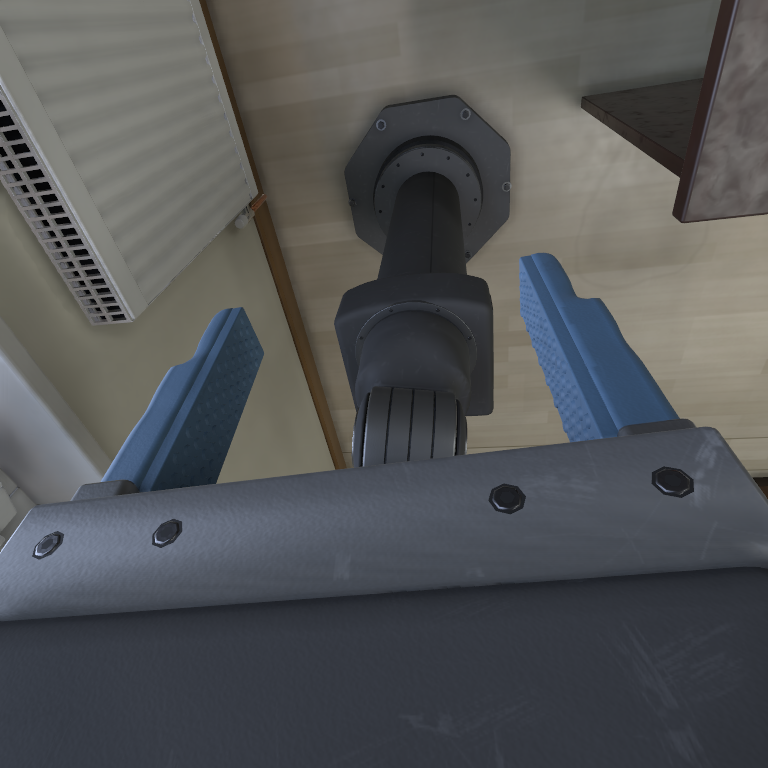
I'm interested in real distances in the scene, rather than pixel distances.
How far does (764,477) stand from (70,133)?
2.492m

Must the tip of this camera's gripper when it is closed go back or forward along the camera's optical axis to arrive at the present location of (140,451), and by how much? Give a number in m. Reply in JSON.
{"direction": "back", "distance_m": 0.047}

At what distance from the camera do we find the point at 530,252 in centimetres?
141.8

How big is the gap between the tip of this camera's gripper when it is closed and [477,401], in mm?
572

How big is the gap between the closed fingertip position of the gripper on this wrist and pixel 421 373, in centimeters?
40.7

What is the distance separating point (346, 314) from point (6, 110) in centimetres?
44.0

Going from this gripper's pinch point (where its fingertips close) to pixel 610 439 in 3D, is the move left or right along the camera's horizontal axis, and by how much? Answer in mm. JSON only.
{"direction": "right", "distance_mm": 33}

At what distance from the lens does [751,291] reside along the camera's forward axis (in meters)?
1.430

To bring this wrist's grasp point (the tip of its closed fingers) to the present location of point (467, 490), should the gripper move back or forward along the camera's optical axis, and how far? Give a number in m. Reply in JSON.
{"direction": "back", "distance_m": 0.088}

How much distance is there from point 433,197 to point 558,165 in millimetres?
481

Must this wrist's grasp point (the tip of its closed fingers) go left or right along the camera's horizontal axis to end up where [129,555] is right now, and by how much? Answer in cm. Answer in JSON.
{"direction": "left", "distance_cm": 3.7}

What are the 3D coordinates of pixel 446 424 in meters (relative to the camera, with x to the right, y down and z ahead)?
(0.064, 0.042, 0.474)

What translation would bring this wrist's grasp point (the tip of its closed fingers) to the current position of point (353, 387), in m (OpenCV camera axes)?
(-0.046, 0.030, 0.558)

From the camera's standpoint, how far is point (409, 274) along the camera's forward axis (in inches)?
26.52

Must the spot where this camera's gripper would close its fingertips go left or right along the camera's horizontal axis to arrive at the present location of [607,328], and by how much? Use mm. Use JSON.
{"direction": "right", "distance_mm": 51}

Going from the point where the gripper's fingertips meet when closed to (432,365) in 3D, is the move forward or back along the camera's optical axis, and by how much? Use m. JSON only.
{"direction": "forward", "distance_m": 0.406}

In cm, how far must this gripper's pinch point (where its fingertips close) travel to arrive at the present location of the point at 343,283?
143.2

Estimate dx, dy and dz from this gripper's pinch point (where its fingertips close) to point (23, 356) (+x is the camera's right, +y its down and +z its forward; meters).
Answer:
(-0.421, -0.007, 0.388)

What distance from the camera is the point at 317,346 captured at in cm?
171.7

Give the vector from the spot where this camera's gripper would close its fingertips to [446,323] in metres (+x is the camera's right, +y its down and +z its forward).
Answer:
(0.083, -0.054, 0.453)
